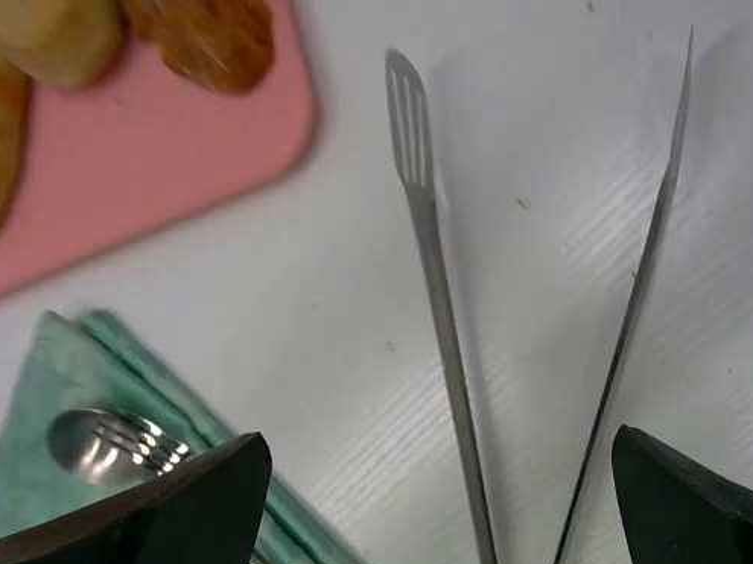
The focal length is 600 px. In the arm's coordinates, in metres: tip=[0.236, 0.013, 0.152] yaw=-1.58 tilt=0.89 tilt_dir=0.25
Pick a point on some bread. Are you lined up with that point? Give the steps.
Bread: pixel (60, 41)
Spot straight below the gripper: (537, 402)
Gap right in the image ~ -0.222 m
Gap up in the image ~ 0.178 m
Image right, in the arm's axes = (cos(yaw), sin(yaw)) = (cos(-1.58), sin(-1.58)) = (-0.009, -1.000)
Image up, in the arm's axes = (-sin(yaw), cos(yaw)) = (1.000, -0.009)
Move = gap right * image right + gap up * image up = -0.222 * (-0.009, -1.000) + 0.178 * (1.000, -0.009) = (0.180, 0.220) m
New position = tip + move = (0.236, 0.013) + (0.180, 0.220) = (0.416, 0.233) m
Length of the move = sqrt(0.180**2 + 0.220**2) = 0.284 m
Lined up (within 0.02 m)? 0.284 >= 0.02, so no
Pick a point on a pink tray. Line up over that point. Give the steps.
Pink tray: pixel (131, 152)
Spot straight below the gripper: (537, 402)
Gap right in the image ~ -0.215 m
Gap up in the image ~ 0.135 m
Image right, in the arm's axes = (cos(yaw), sin(yaw)) = (cos(-1.58), sin(-1.58)) = (-0.009, -1.000)
Image up, in the arm's axes = (-sin(yaw), cos(yaw)) = (1.000, -0.009)
Move = gap right * image right + gap up * image up = -0.215 * (-0.009, -1.000) + 0.135 * (1.000, -0.009) = (0.137, 0.214) m
New position = tip + move = (0.236, 0.013) + (0.137, 0.214) = (0.373, 0.227) m
Length of the move = sqrt(0.137**2 + 0.214**2) = 0.254 m
Lined up already (within 0.02 m)? 0.254 >= 0.02, so no
